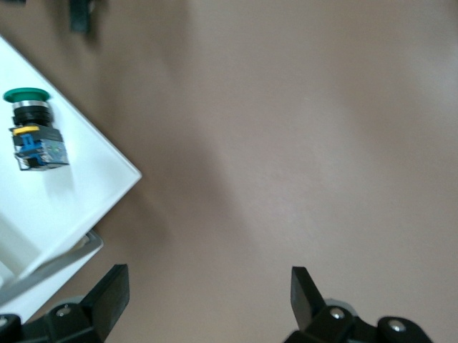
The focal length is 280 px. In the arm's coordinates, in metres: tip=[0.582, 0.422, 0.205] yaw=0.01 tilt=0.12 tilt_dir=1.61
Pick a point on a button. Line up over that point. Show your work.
Button: at (28, 128)
Going straight down, the gripper lands at: (222, 218)
Error right in the picture ≈ -0.177 m
Error up in the picture ≈ 0.104 m
Picture right, in the arm's axes = (cos(yaw), sin(yaw)) = (cos(0.01), sin(0.01)) = (1.000, 0.010)
Picture up, in the arm's axes = (-sin(yaw), cos(yaw)) = (-0.010, 1.000)
Move = error right × picture right + error up × picture up = -0.177 × (1.000, 0.010) + 0.104 × (-0.010, 1.000) = (-0.178, 0.102) m
Target = tip + move = (0.582, 0.422) + (-0.178, 0.102) = (0.404, 0.524) m
Distance to move = √((-0.178)² + 0.102²) = 0.205 m
Lined up before the move (within 0.02 m)? 0.205 ≥ 0.02, so no
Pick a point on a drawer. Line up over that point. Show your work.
Drawer: at (86, 185)
Going straight down, the gripper lands at: (222, 218)
Error right in the picture ≈ -0.146 m
Error up in the picture ≈ 0.048 m
Picture right, in the arm's axes = (cos(yaw), sin(yaw)) = (cos(0.01), sin(0.01)) = (1.000, 0.010)
Picture up, in the arm's axes = (-sin(yaw), cos(yaw)) = (-0.010, 1.000)
Move = error right × picture right + error up × picture up = -0.146 × (1.000, 0.010) + 0.048 × (-0.010, 1.000) = (-0.146, 0.047) m
Target = tip + move = (0.582, 0.422) + (-0.146, 0.047) = (0.436, 0.469) m
Distance to move = √((-0.146)² + 0.047²) = 0.153 m
Lined up before the move (within 0.02 m)? 0.153 ≥ 0.02, so no
